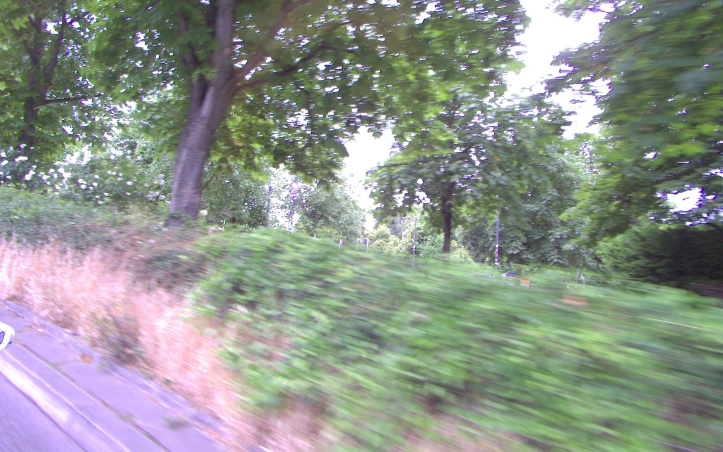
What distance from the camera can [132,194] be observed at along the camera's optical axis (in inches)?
262

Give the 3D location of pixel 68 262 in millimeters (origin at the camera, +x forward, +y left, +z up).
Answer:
(4170, 3309, -287)

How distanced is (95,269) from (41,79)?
25.3 feet

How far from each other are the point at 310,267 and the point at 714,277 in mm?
11817

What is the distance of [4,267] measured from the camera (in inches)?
183

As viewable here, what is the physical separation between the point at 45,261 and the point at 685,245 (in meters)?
13.9

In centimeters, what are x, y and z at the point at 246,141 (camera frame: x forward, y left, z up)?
(827, 259, 203)

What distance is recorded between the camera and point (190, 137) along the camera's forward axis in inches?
206

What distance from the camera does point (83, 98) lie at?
9285 millimetres

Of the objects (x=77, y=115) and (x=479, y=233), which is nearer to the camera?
(x=77, y=115)

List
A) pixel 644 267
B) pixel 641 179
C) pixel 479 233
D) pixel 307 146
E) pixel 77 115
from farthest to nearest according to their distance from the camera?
pixel 479 233 → pixel 644 267 → pixel 641 179 → pixel 77 115 → pixel 307 146

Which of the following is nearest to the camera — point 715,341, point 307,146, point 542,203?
point 307,146

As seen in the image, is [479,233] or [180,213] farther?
[479,233]

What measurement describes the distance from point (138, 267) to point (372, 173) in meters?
7.46

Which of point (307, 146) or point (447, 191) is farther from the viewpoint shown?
point (447, 191)

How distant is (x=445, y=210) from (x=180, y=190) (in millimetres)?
7336

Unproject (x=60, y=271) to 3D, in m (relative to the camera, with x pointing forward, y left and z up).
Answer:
(4.10, 3.35, -0.37)

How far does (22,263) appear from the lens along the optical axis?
486 cm

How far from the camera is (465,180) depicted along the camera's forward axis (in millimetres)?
9401

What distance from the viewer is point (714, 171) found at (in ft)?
25.5

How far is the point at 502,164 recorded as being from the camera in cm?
915

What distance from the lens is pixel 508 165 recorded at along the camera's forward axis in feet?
30.1

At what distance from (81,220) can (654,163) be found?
7034 mm
